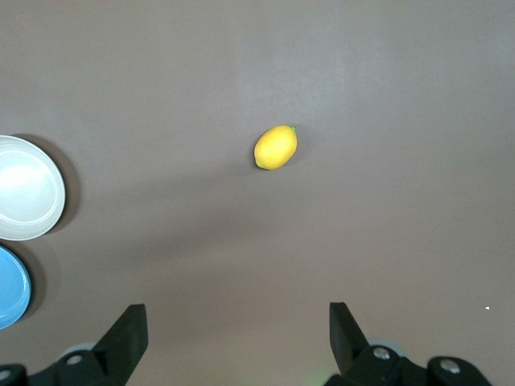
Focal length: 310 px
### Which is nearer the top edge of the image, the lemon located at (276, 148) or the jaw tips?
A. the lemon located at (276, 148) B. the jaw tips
A. the lemon located at (276, 148)

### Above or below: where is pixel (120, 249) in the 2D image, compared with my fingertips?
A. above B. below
A. above

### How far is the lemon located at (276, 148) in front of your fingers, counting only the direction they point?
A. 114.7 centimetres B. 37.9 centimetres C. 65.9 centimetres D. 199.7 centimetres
B. 37.9 centimetres

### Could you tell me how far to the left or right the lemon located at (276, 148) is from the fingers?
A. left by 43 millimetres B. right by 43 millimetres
B. right by 43 millimetres

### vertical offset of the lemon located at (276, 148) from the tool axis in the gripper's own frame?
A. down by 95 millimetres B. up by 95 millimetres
B. up by 95 millimetres

